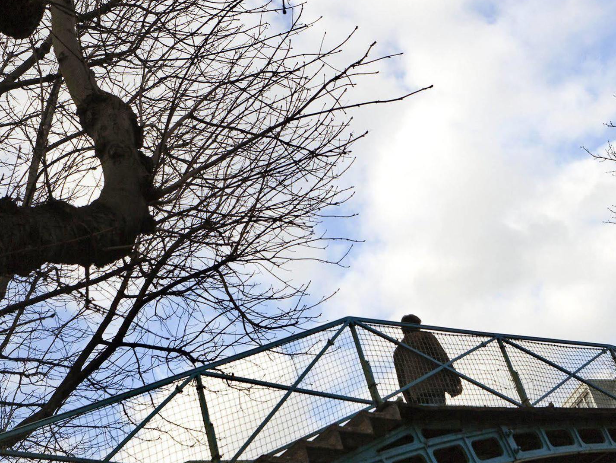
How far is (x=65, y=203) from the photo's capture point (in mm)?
6383

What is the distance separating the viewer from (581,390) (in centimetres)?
1284

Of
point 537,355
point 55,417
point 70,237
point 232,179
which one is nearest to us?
point 70,237

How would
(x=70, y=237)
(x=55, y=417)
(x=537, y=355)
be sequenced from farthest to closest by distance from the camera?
(x=537, y=355) → (x=55, y=417) → (x=70, y=237)

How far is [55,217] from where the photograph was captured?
6294 mm

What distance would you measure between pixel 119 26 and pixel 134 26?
0.92 feet

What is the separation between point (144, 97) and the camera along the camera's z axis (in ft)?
33.7

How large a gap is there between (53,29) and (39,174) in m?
1.58

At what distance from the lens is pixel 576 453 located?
39.6 ft

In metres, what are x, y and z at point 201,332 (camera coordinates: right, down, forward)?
(-1.23, 1.17, 10.02)

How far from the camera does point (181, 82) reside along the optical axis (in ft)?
32.3

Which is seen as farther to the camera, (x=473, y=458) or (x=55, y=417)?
(x=473, y=458)

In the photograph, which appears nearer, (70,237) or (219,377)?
(70,237)

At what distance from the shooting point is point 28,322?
1083 centimetres

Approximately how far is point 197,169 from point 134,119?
1086mm

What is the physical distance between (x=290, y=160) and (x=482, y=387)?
12.6 ft

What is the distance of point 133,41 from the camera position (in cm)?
929

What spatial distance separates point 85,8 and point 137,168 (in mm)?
4378

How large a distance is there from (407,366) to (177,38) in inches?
182

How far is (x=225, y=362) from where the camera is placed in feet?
28.4

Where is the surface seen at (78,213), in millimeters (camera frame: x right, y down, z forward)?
(-1694, -133, 6434)

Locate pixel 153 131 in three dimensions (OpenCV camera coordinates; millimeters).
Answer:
(-1786, -1158, 10043)

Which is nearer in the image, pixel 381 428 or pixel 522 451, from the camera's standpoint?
pixel 381 428
